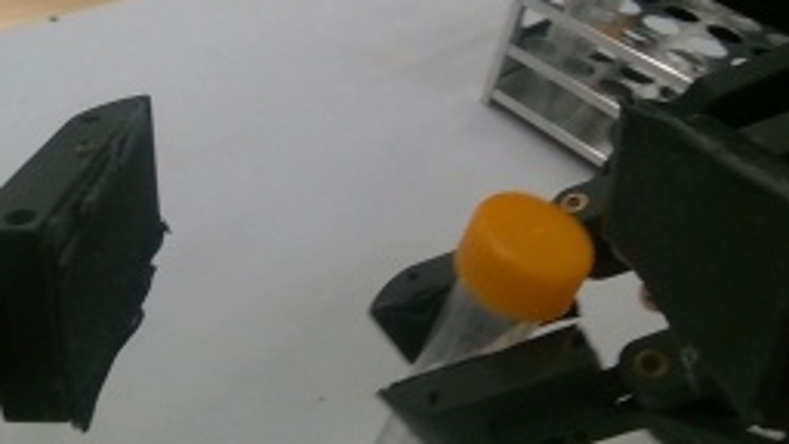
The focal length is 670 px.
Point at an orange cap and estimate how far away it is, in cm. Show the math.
Location: (525, 254)
Endpoints: (466, 229), (579, 286)
Size in pixels = √((579 − 466)² + (286 − 229)²) = 127 px
Actual size ≈ 1.9 cm
Depth = focal length × actual size / size in pixels = 670 × 1.9 / 127 = 10.0 cm
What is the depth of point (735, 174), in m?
0.073
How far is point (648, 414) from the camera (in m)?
0.113
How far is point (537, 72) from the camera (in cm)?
37.7
